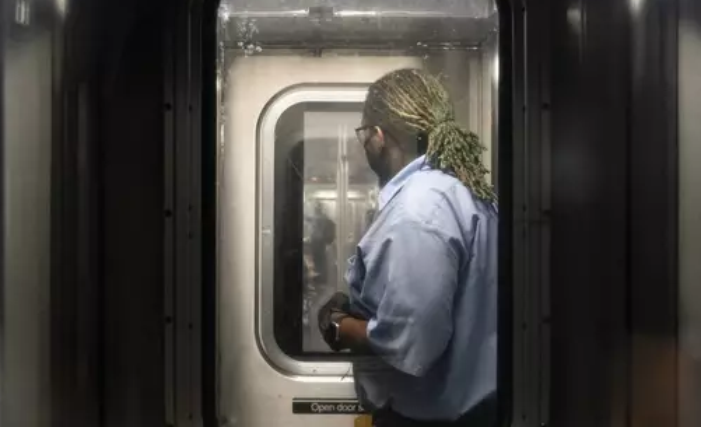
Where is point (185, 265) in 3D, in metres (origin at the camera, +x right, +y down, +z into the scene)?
(-0.36, 0.11, 1.95)

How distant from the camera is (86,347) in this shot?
1.82 meters

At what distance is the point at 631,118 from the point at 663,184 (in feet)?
0.49

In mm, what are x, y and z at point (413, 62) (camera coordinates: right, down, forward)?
(154, -369, 2161)

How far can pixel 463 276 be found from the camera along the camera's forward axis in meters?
2.03

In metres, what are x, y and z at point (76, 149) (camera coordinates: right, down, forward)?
(-0.55, -0.13, 1.78)

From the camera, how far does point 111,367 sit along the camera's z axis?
74.6 inches

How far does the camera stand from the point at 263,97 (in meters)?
2.34

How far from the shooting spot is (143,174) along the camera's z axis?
192 centimetres

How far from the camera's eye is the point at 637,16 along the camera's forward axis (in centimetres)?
178

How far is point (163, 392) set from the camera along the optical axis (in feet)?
6.35

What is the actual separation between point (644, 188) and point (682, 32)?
31 cm

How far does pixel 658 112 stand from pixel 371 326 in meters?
0.79

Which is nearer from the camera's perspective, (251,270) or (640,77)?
(640,77)

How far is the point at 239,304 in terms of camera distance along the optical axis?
2156mm

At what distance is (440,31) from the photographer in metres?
2.13

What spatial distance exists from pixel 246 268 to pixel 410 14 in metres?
0.73

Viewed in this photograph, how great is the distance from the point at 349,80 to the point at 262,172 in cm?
32

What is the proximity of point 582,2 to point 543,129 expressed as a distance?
0.28 m

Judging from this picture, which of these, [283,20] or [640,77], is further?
[283,20]
